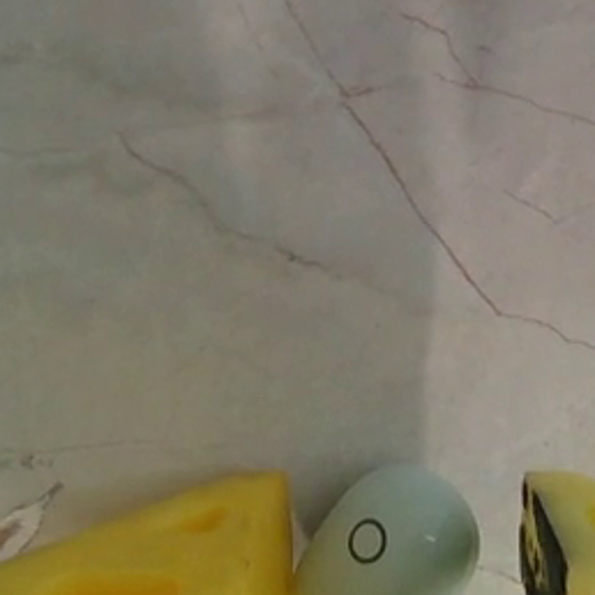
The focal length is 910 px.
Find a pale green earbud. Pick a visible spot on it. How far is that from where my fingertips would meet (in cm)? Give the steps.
Where the fingertips would meet: pixel (407, 518), depth ≈ 9.3 cm
Pale green earbud: pixel (386, 570), depth ≈ 8.6 cm
Forward = object depth - fingertip depth = 8.6 - 9.3 = -0.7 cm
Right of the fingertips ≈ -0.2 cm
Down from the fingertips ≈ 0.3 cm
Distance = sqrt(forward^2 + right^2 + down^2) = sqrt((-0.7)^2 + (-0.2)^2 + 0.3^2) = 0.8 cm
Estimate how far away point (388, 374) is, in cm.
9.7
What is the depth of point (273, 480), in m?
0.086
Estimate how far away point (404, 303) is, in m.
0.096
